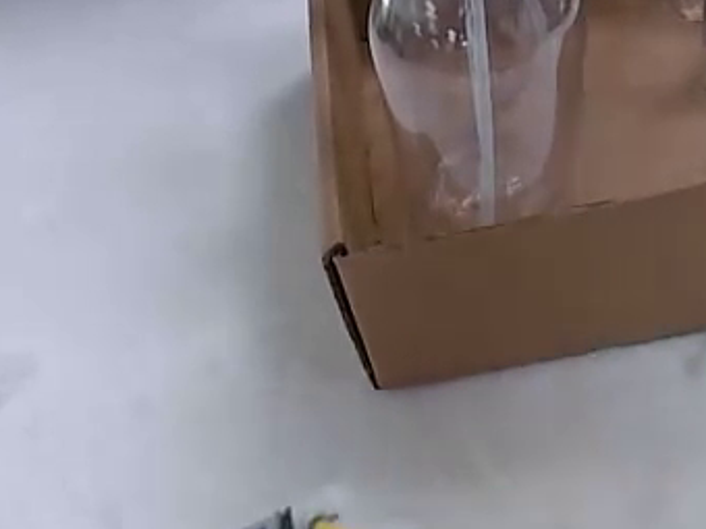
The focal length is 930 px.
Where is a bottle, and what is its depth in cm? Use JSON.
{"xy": [476, 36], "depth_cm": 19.2}
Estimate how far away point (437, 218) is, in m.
0.24
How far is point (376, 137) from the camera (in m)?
0.33
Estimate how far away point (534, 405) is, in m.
0.25
